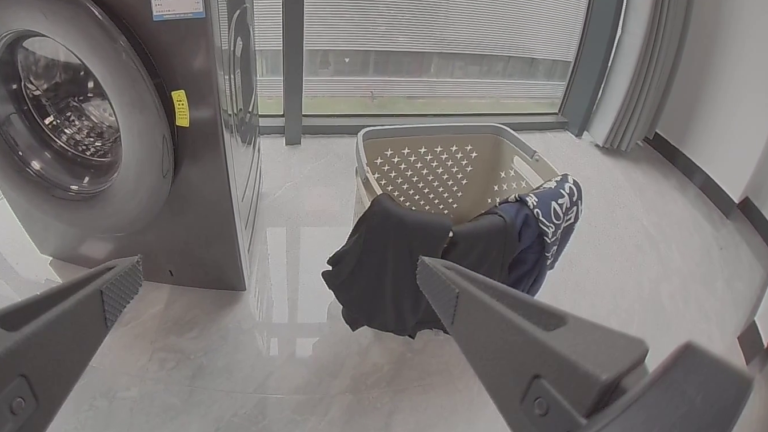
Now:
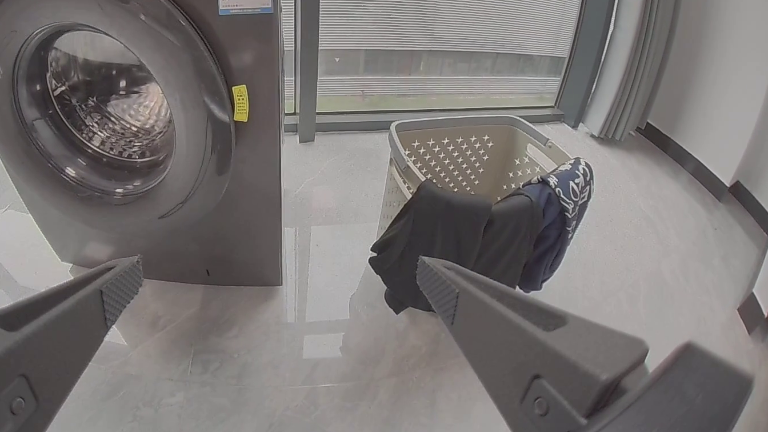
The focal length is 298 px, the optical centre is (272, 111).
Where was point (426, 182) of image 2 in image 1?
[381, 197]
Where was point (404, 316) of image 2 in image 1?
[366, 332]
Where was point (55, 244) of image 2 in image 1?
[33, 236]
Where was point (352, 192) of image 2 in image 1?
[333, 198]
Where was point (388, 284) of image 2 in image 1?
[341, 300]
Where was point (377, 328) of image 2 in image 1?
[338, 342]
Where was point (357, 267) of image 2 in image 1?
hidden
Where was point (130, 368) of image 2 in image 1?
[92, 359]
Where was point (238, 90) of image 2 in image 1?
[177, 95]
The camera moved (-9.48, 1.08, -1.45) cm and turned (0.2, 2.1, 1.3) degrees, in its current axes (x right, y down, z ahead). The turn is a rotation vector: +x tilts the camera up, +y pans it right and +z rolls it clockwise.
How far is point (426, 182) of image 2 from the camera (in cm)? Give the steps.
Same point in image 1: (381, 197)
Lens distortion: too large to triangulate
Estimated depth ≈ 42.3 cm
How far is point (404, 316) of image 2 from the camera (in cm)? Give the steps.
Same point in image 1: (366, 332)
Lens distortion: too large to triangulate
Estimated depth ≈ 53.9 cm
